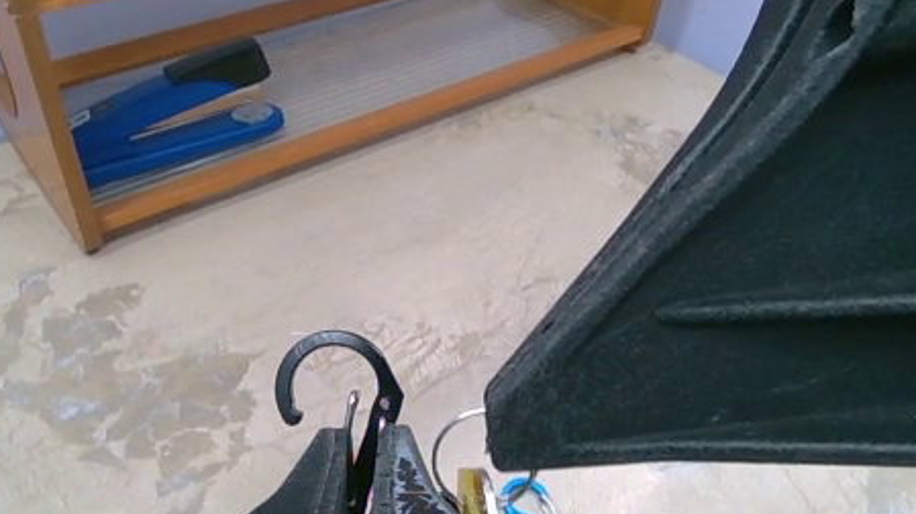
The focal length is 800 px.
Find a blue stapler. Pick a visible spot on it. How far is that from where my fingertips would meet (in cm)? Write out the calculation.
Where the fingertips would meet: at (366, 446), depth ~ 14.8 cm
Blue stapler: at (188, 113), depth ~ 51.9 cm
Ahead = object depth - fingertip depth = 51.9 - 14.8 = 37.1 cm
Right of the fingertips ~ -13.7 cm
Down from the fingertips ~ -15.6 cm
Total distance = sqrt(ahead**2 + right**2 + down**2) = sqrt(37.1**2 + (-13.7)**2 + (-15.6)**2) = 42.5 cm
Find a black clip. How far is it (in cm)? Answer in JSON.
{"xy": [362, 459], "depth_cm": 13.0}
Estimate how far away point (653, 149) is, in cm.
58.7
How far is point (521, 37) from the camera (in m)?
0.689
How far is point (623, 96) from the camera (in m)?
0.635
